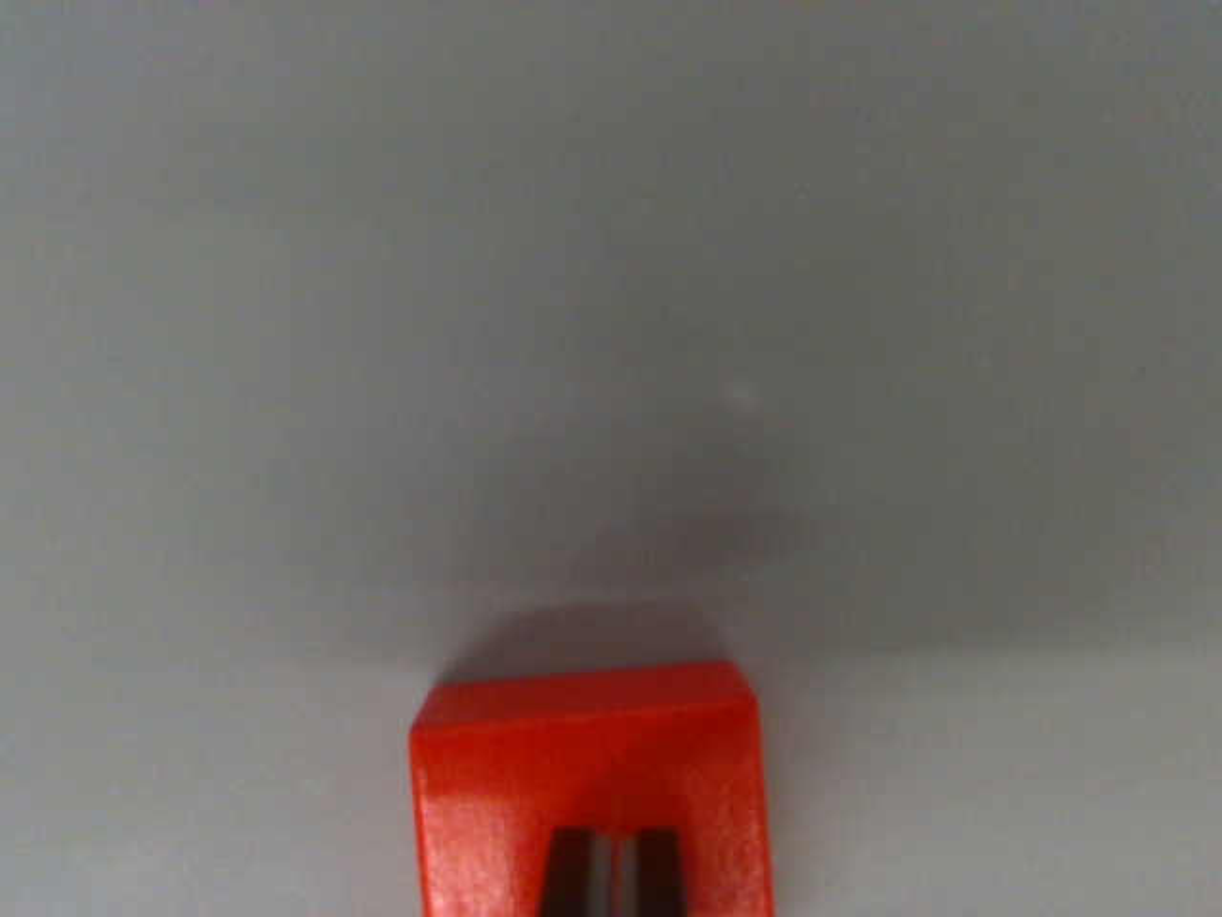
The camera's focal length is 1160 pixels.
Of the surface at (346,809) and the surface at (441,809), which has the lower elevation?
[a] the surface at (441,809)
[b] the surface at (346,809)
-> [b]
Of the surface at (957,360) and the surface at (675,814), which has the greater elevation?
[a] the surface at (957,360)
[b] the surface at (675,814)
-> [b]
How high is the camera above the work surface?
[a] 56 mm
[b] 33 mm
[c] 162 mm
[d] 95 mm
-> [c]
